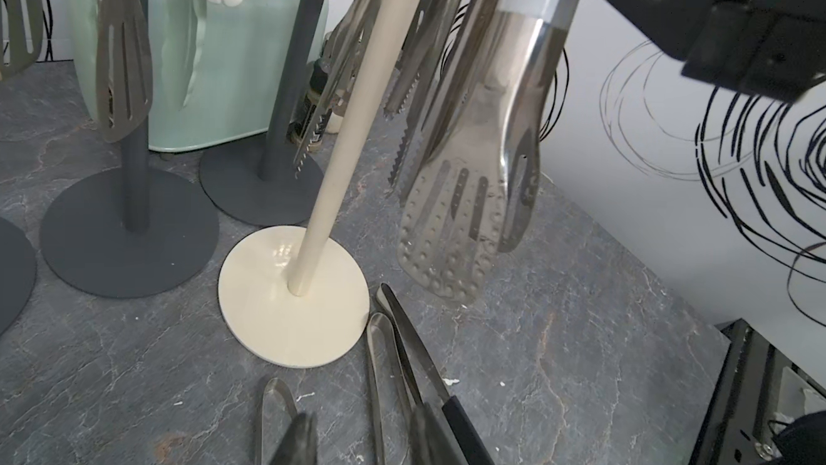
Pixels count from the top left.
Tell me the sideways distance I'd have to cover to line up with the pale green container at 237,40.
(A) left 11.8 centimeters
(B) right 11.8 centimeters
(A) left 11.8 centimeters

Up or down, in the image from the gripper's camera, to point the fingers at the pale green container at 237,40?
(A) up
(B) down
(A) up

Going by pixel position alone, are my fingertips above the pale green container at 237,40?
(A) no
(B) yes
(A) no

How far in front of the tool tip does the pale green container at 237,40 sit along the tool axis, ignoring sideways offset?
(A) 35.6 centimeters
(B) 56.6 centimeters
(A) 35.6 centimeters

